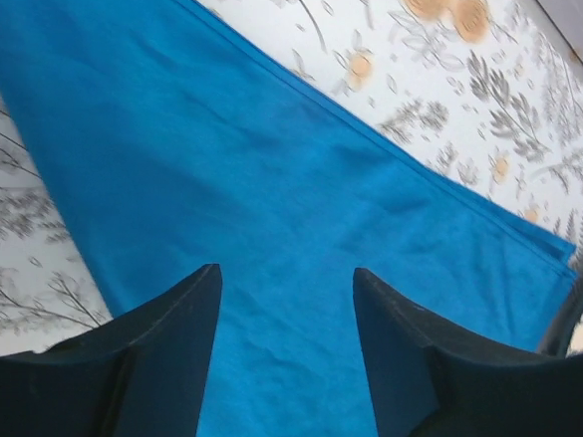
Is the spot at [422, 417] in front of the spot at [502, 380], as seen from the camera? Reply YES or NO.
NO

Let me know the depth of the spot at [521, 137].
28.7 cm

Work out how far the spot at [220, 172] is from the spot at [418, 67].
13.8 cm

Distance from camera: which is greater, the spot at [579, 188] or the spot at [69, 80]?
The spot at [579, 188]

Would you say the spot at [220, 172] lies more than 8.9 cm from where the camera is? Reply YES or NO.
YES

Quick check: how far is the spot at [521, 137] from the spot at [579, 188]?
9.0 cm

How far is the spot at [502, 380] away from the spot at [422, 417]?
3.2 cm

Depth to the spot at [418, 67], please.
24.0 cm

